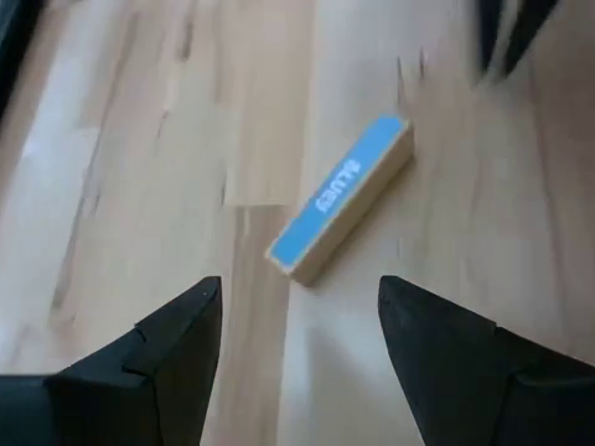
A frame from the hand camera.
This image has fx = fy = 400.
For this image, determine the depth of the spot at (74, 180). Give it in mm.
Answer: approximately 228 millimetres
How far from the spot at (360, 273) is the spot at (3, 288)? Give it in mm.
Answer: approximately 200 millimetres
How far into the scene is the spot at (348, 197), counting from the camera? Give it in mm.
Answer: approximately 157 millimetres
